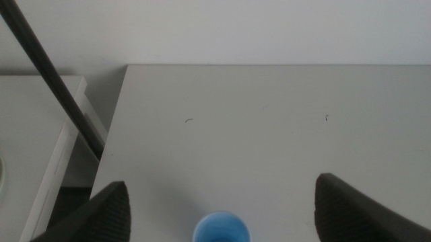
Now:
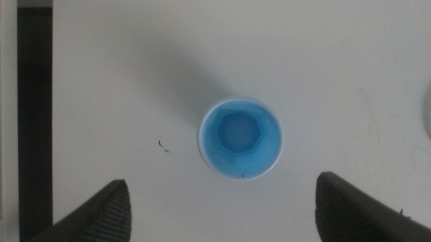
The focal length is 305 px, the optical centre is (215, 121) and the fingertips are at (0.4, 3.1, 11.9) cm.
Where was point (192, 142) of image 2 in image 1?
out of view
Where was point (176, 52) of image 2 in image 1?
[176, 190]
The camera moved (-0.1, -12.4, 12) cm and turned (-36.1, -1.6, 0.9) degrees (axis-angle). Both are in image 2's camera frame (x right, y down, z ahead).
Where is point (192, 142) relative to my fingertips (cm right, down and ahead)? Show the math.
In image 1: out of view, so can't triangulate
Estimated depth ≈ 33.5 cm
Right of the camera = (x - centre x) · depth / focal length = (192 - 215) · 33.5 / 305 = -2.5 cm
Down from the camera = (y - centre y) · depth / focal length = (142 - 121) · 33.5 / 305 = 2.3 cm
Offset = (right, down, depth) - fingertips = (-2.5, 2.3, 33.5) - (0.4, 3.1, 11.9) = (-2.9, -0.8, 21.6) cm
Between the fingers? no
